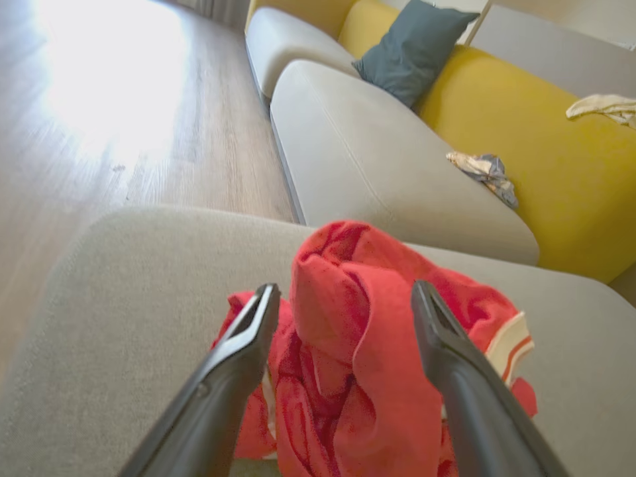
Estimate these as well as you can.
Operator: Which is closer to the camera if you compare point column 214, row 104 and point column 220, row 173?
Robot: point column 220, row 173
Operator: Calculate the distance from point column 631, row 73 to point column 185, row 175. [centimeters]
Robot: 146.4
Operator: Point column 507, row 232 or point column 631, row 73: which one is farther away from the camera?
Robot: point column 631, row 73
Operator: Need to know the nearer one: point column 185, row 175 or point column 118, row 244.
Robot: point column 118, row 244
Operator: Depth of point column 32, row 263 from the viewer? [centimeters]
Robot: 66.4
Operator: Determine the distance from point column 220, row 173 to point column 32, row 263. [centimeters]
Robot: 58.5
